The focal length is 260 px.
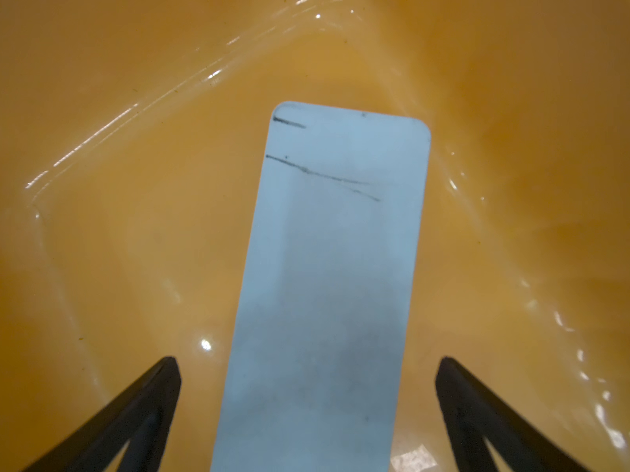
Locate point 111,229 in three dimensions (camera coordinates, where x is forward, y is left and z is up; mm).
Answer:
(125, 98, 3)

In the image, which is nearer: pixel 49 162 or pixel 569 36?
pixel 569 36

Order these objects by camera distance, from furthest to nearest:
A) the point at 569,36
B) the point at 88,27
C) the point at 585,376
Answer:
the point at 585,376 → the point at 88,27 → the point at 569,36

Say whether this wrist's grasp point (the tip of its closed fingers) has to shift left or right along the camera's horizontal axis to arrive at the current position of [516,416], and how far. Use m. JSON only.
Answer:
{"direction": "right", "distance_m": 0.053}

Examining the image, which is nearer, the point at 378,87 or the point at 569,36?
the point at 569,36

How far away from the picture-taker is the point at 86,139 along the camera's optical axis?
12.4 cm

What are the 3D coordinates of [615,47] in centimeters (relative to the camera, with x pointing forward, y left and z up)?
(6.6, -7.5, 4.4)

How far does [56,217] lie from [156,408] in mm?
105

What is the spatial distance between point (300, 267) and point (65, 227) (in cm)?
12.0

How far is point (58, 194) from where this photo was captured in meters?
0.125

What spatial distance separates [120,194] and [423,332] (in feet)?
0.509

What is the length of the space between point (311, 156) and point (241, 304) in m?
0.058

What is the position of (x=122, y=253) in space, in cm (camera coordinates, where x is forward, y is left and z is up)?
(12.5, 9.2, -0.8)

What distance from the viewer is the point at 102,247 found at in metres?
0.125

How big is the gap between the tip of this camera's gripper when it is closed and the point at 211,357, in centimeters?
5.4

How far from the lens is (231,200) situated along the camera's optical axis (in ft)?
0.411

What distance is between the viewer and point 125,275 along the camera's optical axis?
0.125m

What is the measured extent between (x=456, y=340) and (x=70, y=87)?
0.198 meters

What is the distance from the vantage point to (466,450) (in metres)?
0.084

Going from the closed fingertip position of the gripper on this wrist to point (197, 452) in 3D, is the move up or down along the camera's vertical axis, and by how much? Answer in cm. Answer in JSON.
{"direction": "down", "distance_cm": 4.5}

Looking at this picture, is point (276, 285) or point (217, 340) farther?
point (217, 340)

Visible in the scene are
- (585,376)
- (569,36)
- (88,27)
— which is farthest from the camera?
(585,376)

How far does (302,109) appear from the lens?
0.099 m

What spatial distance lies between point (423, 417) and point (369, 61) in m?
0.154

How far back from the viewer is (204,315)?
0.407 feet

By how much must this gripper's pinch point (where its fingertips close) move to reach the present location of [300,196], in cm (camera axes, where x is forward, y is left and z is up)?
(0.2, 0.4, 6.1)

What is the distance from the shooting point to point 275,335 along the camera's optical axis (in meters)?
0.097
